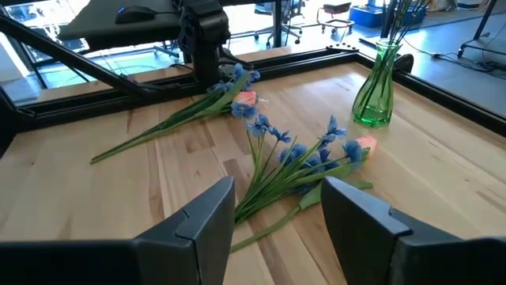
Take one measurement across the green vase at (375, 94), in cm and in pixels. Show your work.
Real size ~ 12.5 cm
Edge pixels: (368, 125), (388, 44)
Apparent size = sqrt((388 - 368)**2 + (125 - 44)**2) = 83 px
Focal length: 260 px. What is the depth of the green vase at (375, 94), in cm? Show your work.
Distance = focal length * real size / apparent size = 260 * 12.5 / 83 = 39.2 cm
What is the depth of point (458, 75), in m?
2.44
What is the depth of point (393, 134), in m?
0.40
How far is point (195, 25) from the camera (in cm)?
45.0
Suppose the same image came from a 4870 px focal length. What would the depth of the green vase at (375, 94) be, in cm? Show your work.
Distance = focal length * real size / apparent size = 4870 * 12.5 / 83 = 733.4 cm
